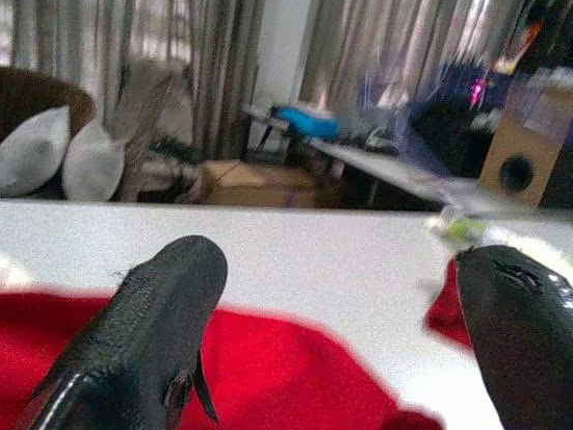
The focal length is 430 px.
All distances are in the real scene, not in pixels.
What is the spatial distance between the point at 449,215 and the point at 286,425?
67.7cm

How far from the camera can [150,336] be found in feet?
0.212

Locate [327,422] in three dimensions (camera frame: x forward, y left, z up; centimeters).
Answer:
(25.7, -2.5, -12.7)

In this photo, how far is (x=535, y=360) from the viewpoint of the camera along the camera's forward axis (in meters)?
0.068

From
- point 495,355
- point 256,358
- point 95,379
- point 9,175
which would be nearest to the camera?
point 95,379

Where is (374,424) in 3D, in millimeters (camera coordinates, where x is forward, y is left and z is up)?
(277, -59, -139)

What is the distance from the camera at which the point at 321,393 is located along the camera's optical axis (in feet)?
0.861

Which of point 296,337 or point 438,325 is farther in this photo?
point 438,325

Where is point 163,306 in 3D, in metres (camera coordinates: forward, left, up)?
(0.070, 0.020, -0.015)

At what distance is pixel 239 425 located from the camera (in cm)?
19.5

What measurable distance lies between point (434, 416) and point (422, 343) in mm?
128

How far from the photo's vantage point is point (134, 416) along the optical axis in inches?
2.41

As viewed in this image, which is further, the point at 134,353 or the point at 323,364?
the point at 323,364

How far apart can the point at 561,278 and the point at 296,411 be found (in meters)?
0.195

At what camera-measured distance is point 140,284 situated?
0.074 m

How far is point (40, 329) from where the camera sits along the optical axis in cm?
16.8

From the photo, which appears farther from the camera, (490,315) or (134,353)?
(490,315)

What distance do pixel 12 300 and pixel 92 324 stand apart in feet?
0.418

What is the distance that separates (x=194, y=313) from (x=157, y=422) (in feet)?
0.072

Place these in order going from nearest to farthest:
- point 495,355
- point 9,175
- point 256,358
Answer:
1. point 495,355
2. point 256,358
3. point 9,175

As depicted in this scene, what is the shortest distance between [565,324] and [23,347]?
0.173 metres

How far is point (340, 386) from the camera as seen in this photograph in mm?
272

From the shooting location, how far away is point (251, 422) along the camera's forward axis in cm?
20.1
